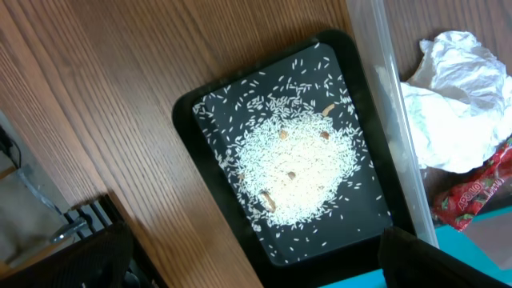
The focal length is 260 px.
Query: What's the z-distance of the red snack wrapper seen at (459, 202) from the camera? Answer in inches. Tell me briefly.
Result: It's roughly 10.7 inches from the lens.
Query: Give the along-axis distance from the fingertip plane to the black tray seen at (356, 230). Answer in inches. Tell me briefly.
Result: Roughly 7.1 inches.
Query: Relative to where the hand is now, is the black tray seen at (356, 230) left or right? Tell me briefly.
Result: Right!
Query: How far should you strafe to line up with the red snack wrapper seen at (459, 202)? Answer in inches. Tell me briefly.
Result: Should be 8.4 inches to the right.
